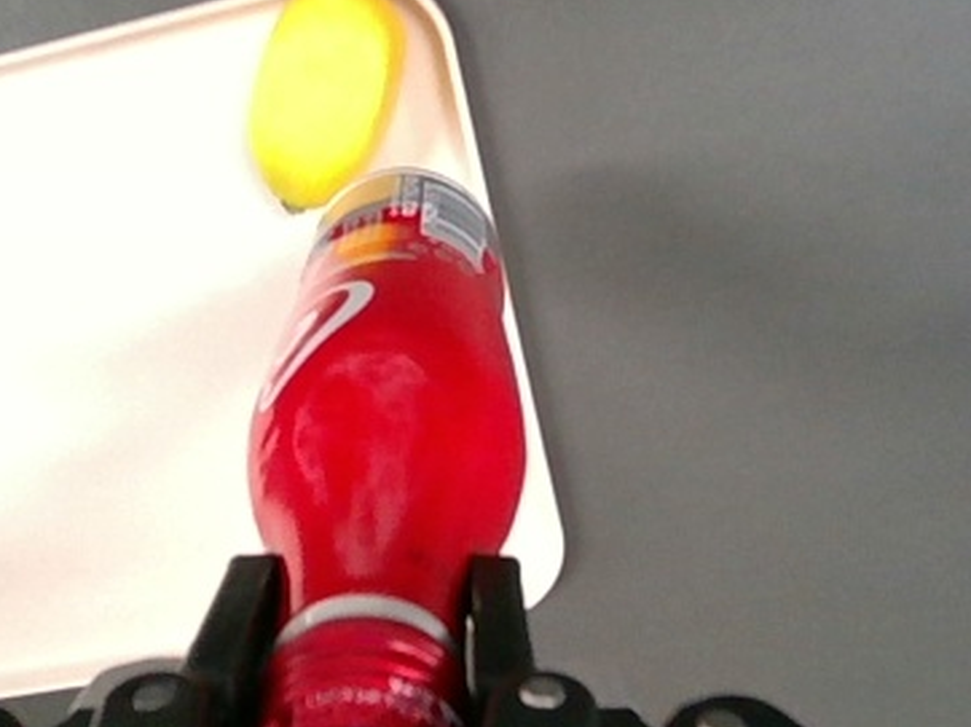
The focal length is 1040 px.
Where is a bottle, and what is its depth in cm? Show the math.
Position in the image: (384, 433)
Endpoints: (258, 527), (510, 527)
Apparent span = 510 - 258 = 252 px
True span ≈ 3.9 cm
Distance from the camera = focal length · true span / apparent span = 1040 · 3.9 / 252 = 16.1 cm
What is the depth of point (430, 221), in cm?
23.0
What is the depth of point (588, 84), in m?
0.39
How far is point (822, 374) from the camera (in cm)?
40.6
